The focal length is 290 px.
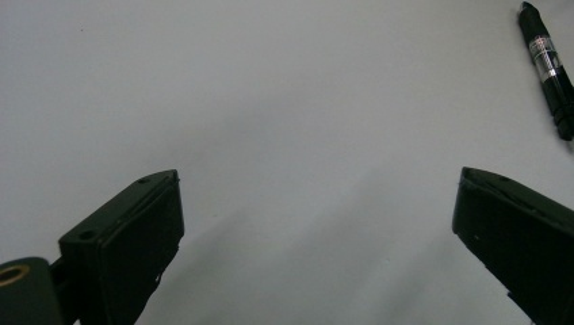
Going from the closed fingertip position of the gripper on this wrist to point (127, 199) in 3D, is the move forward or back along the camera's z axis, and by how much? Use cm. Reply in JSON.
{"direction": "back", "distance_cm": 4.5}

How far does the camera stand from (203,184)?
0.133 m

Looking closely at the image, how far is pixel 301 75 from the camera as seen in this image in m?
0.177

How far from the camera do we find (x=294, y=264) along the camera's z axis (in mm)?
115

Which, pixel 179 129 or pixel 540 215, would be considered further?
pixel 179 129

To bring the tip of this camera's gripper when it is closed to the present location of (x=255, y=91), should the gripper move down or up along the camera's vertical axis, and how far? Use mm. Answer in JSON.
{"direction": "up", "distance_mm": 48}

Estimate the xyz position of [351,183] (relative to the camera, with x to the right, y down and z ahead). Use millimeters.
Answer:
(30, 10, 137)

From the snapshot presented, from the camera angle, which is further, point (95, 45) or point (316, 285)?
point (95, 45)

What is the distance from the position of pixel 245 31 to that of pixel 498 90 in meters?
0.166

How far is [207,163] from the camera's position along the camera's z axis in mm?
139

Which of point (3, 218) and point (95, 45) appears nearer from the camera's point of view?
point (3, 218)

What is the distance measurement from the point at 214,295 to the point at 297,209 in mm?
47

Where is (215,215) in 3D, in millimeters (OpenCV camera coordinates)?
(-30, 23, 125)

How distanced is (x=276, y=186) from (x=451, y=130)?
10.1 centimetres

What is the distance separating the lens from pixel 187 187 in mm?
131

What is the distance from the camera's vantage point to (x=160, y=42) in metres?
0.187

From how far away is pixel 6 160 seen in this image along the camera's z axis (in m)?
0.134

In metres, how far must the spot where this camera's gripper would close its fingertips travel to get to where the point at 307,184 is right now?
0.022

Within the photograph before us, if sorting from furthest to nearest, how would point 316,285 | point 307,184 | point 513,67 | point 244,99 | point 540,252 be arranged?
point 513,67, point 244,99, point 307,184, point 316,285, point 540,252

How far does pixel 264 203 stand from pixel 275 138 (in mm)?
36

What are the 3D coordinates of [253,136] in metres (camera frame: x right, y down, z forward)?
(-0.017, -0.013, 0.149)

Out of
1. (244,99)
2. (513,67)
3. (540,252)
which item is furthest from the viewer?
(513,67)

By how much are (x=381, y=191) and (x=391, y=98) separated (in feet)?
0.210

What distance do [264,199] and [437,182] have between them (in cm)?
8.3

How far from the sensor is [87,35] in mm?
187

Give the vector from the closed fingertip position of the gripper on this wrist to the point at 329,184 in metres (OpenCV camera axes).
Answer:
(0.010, 0.003, 0.022)

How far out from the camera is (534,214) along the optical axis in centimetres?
6.5
